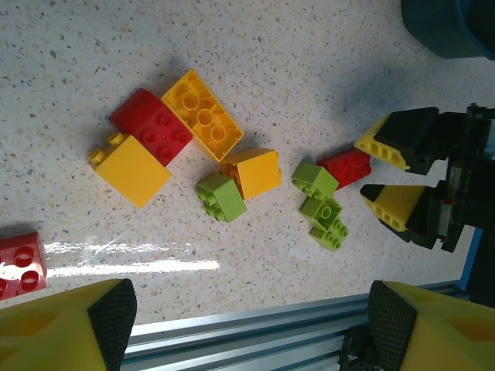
Q1. Let me know the depth of the yellow lego located at (126,164). Use inches. Round it.
A1. ~7 inches

Q2. Is the breadth of the yellow lego located at (126,164) smaller than 3 inches? Reply YES or NO.
A2. YES

Q3. In this picture, how far from the camera is the lime green lego located at (217,191)? Use inches. Round it.
A3. ~9 inches

Q4. Which one is closer up, the green brick located at (312,178) or the red lego located at (143,117)?
A4. the red lego

